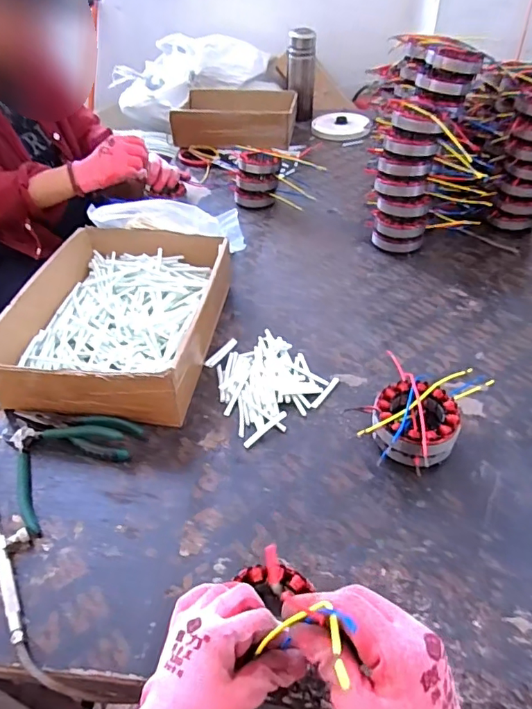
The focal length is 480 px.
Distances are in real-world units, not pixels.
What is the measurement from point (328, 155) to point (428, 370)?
29.49 inches

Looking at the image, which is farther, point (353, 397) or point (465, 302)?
point (465, 302)

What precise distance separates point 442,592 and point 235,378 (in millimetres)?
328

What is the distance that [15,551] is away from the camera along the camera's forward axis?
0.453 metres

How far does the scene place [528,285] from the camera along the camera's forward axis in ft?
2.521

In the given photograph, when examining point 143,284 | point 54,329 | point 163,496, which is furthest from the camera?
point 143,284

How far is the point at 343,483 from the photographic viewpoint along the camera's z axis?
511 millimetres

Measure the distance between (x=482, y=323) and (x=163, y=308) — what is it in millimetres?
467

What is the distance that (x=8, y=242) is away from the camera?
97.8cm

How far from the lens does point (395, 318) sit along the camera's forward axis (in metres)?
0.728

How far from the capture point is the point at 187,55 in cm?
142.3

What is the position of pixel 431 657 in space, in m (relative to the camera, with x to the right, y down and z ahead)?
(0.090, 0.166, 0.261)

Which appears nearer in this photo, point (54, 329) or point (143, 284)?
point (54, 329)

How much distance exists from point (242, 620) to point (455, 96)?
81.1 centimetres

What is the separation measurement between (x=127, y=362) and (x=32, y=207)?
0.466m

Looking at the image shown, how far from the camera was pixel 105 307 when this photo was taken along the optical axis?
2.268ft

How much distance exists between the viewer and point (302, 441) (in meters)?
0.551

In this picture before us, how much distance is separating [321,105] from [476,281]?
104.8cm

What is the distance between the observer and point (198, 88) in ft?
4.454

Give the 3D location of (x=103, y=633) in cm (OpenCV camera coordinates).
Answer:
(-13.8, 23.6, 40.3)

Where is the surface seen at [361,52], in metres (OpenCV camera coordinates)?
(0.366, -1.155, 1.849)

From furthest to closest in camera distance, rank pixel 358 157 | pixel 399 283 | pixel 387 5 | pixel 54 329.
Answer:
pixel 387 5, pixel 358 157, pixel 399 283, pixel 54 329

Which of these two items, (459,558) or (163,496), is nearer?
(459,558)
